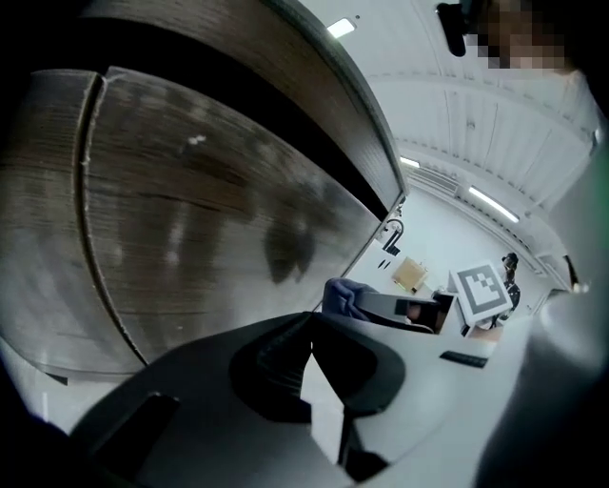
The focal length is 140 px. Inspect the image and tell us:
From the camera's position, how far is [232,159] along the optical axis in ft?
0.27

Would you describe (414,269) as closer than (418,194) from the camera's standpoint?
Yes

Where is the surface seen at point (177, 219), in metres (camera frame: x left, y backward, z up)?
(0.091, -0.081, 0.017)

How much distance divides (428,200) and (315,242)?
479.9 cm

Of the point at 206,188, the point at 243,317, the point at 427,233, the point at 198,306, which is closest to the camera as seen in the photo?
the point at 206,188

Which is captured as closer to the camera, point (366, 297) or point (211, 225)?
point (211, 225)

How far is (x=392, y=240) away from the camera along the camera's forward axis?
1.14m

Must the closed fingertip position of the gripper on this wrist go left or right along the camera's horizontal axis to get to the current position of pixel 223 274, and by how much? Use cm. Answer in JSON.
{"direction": "left", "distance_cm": 9.2}

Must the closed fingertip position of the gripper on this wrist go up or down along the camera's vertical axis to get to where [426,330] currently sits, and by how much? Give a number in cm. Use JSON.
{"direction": "down", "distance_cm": 4.0}

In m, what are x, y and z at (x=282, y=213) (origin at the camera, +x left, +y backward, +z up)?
(0.023, -0.131, 0.028)

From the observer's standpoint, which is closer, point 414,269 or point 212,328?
point 212,328

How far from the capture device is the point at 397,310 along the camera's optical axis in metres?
0.14

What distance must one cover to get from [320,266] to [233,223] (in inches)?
6.11

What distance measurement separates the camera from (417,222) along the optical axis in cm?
345.8

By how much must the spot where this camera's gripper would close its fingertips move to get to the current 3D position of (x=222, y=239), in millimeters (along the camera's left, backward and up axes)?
(79, -2, 57)

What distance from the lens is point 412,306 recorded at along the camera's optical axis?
13.5cm

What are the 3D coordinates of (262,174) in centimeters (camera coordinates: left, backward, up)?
(3.3, -10.0, 5.2)

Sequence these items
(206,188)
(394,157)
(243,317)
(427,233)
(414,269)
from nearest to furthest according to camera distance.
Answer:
(206,188) → (394,157) → (243,317) → (414,269) → (427,233)

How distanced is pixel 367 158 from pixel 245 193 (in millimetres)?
137

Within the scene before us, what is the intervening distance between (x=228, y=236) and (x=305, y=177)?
85 millimetres

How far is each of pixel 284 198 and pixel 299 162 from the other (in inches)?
1.32

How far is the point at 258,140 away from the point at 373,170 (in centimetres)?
14.2

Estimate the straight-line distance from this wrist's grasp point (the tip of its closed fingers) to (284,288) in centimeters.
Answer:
10.8

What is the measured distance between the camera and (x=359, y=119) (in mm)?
106

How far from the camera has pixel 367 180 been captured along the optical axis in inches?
6.54

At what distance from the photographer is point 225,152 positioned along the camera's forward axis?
7.7 cm

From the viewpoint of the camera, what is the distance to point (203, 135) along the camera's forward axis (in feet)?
0.21
